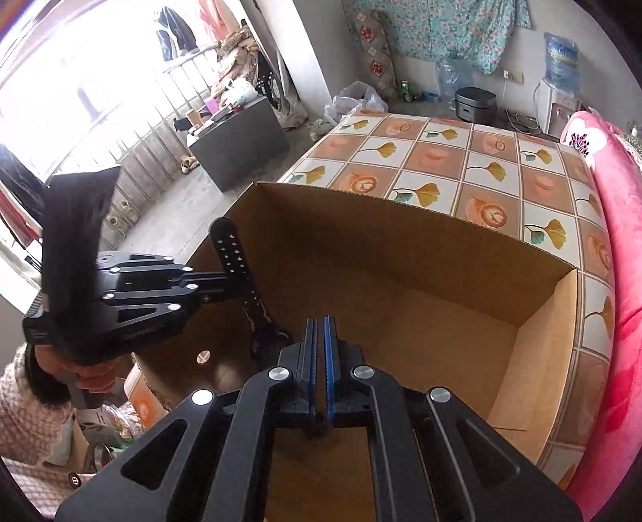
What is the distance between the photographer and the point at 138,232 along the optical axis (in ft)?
5.660

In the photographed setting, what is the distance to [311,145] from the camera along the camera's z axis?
1.462m

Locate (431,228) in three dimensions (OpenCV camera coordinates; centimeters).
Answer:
(8.7, -2.8, 17.5)

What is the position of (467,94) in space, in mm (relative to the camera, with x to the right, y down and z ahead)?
(920, -1049, 1035)

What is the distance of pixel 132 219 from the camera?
1844 mm

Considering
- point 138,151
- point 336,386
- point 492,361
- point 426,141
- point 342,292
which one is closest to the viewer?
point 336,386

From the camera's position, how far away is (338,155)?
43.6cm

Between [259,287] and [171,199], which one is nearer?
[259,287]

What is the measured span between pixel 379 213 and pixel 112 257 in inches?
9.04

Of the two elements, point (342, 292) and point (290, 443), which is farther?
point (342, 292)

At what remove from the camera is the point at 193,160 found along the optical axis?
6.615 feet

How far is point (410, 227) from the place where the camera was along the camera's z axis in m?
0.188

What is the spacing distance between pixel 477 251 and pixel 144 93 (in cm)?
267.4

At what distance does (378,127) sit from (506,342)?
1.530ft

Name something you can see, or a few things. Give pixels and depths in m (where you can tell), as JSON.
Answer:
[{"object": "strap", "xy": [235, 257]}, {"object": "box", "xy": [421, 321], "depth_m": 0.227}]

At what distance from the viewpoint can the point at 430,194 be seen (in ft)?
1.038

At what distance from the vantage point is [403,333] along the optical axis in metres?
0.227

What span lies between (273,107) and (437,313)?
201.1cm
